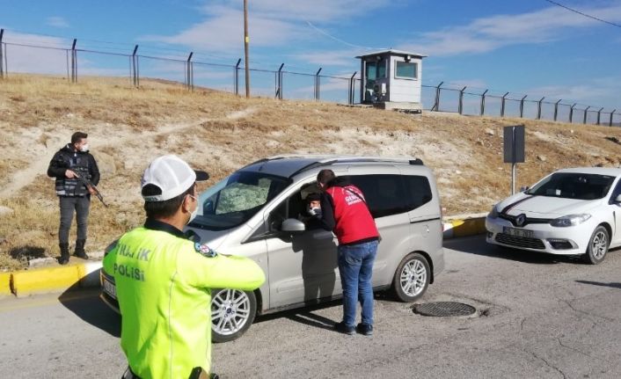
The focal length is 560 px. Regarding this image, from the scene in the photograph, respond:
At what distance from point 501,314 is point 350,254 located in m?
2.13

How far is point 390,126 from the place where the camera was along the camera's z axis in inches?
929

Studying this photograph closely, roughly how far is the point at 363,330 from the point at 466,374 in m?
1.21

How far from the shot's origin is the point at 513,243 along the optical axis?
30.1 ft

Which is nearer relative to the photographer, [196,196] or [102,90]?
[196,196]

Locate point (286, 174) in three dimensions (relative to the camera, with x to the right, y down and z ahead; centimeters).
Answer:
(-27, -16, 612)

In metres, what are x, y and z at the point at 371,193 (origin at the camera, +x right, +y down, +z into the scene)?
(0.71, 0.04, 6.53)

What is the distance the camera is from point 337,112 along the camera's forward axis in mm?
25625

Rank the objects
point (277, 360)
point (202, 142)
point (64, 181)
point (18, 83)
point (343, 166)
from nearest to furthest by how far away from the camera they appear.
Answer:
point (277, 360) → point (343, 166) → point (64, 181) → point (202, 142) → point (18, 83)

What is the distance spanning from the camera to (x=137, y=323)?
205 centimetres

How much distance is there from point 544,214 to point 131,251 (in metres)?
8.30

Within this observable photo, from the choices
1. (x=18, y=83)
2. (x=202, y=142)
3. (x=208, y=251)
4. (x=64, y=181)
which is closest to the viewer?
(x=208, y=251)

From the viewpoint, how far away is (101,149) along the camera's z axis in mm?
15312

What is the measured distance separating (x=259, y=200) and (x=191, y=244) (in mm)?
3879

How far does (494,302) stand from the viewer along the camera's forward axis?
6730mm

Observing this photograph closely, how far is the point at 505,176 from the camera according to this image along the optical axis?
2066 centimetres

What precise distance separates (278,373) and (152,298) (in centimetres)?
287

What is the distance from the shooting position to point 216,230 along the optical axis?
5578 mm

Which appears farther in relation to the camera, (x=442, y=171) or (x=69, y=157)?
(x=442, y=171)

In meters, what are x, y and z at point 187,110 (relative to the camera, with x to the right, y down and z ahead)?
(-4.60, -2.97, 20.95)

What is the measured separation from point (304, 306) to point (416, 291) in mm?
1601

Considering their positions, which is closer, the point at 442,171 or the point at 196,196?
the point at 196,196

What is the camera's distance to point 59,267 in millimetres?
7191
